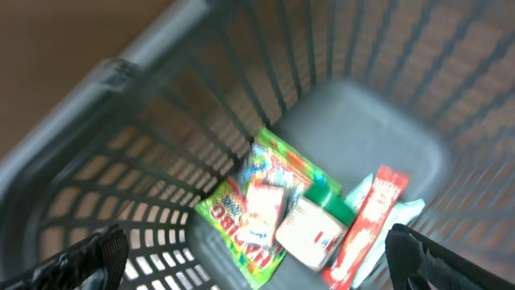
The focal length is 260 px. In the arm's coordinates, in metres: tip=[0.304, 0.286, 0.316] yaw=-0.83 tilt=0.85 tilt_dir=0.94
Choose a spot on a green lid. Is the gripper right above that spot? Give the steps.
Green lid: at (319, 193)
Spot straight below the gripper: (299, 245)
Error right in the picture ≈ 0.026 m
Error up in the picture ≈ 0.058 m
Picture right, in the arm's axes = (cos(yaw), sin(yaw)) = (cos(-0.83), sin(-0.83)) = (0.675, -0.738)
Picture up, in the arm's axes = (-sin(yaw), cos(yaw)) = (0.738, 0.675)
Move = error right · picture right + error up · picture up = 0.026 · (0.675, -0.738) + 0.058 · (0.738, 0.675) = (0.060, 0.020) m
Target = tip + move = (0.304, 0.286) + (0.060, 0.020) = (0.364, 0.306) m
Length of the move = √(0.060² + 0.020²) = 0.063 m
Lined up (within 0.02 m)? 0.063 ≥ 0.02, so no
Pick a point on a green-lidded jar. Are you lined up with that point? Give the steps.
Green-lidded jar: at (311, 230)
Spot straight below the gripper: (299, 245)
Error right in the picture ≈ 0.015 m
Error up in the picture ≈ 0.015 m
Picture right, in the arm's axes = (cos(yaw), sin(yaw)) = (cos(-0.83), sin(-0.83)) = (0.675, -0.738)
Picture up, in the arm's axes = (-sin(yaw), cos(yaw)) = (0.738, 0.675)
Move = error right · picture right + error up · picture up = 0.015 · (0.675, -0.738) + 0.015 · (0.738, 0.675) = (0.021, -0.001) m
Target = tip + move = (0.304, 0.286) + (0.021, -0.001) = (0.325, 0.285) m
Length of the move = √(0.021² + (-0.001)²) = 0.021 m
Lined up (within 0.02 m)? 0.021 ≥ 0.02, so no
